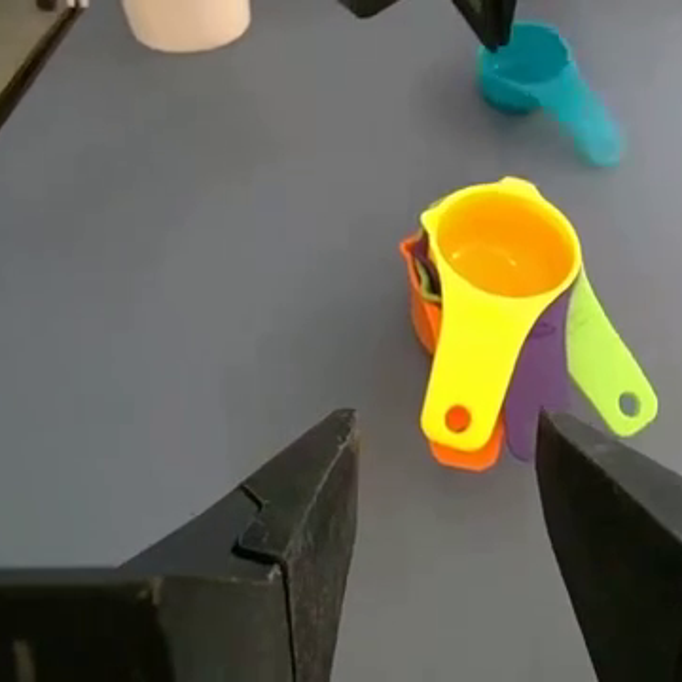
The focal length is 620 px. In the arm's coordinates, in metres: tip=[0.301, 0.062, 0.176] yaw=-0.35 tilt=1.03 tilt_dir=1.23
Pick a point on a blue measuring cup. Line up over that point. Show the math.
Blue measuring cup: pixel (531, 78)
Going straight down, the gripper lands at: (434, 663)
Gap right in the picture: about 0.079 m
Gap up in the picture: about 0.370 m
Picture right, in the arm's axes = (cos(yaw), sin(yaw)) = (cos(-0.35), sin(-0.35)) = (0.939, -0.343)
Picture up, in the arm's axes = (-sin(yaw), cos(yaw)) = (0.343, 0.939)
Move = gap right * picture right + gap up * picture up = 0.079 * (0.939, -0.343) + 0.370 * (0.343, 0.939) = (0.201, 0.320) m
Goal = tip + move = (0.301, 0.062) + (0.201, 0.320) = (0.502, 0.382) m
Length of the move = sqrt(0.201^2 + 0.320^2) = 0.378 m
Already lined up (within 0.02 m)? 0.378 >= 0.02, so no
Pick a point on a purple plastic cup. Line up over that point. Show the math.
Purple plastic cup: pixel (540, 389)
Going straight down, the gripper lands at: (434, 663)
Gap right in the picture: about 0.045 m
Gap up in the picture: about 0.091 m
Picture right, in the arm's axes = (cos(yaw), sin(yaw)) = (cos(-0.35), sin(-0.35)) = (0.939, -0.343)
Picture up, in the arm's axes = (-sin(yaw), cos(yaw)) = (0.343, 0.939)
Move = gap right * picture right + gap up * picture up = 0.045 * (0.939, -0.343) + 0.091 * (0.343, 0.939) = (0.073, 0.070) m
Goal = tip + move = (0.301, 0.062) + (0.073, 0.070) = (0.374, 0.132) m
Length of the move = sqrt(0.073^2 + 0.070^2) = 0.101 m
Already lined up (within 0.02 m)? 0.101 >= 0.02, so no
